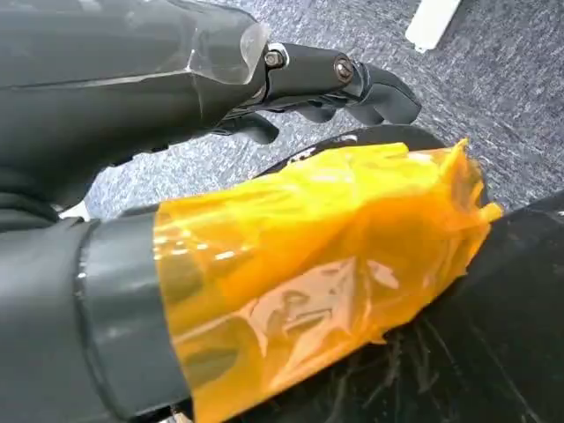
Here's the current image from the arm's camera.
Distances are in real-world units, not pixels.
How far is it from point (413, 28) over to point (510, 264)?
597 mm.

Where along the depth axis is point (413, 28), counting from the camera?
567 mm.

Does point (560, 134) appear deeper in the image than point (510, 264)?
Yes.

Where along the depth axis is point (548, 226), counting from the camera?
84 mm.

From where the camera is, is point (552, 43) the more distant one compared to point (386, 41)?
No.

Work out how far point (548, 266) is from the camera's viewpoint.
74 mm.

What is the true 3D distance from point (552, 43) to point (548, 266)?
507 mm.

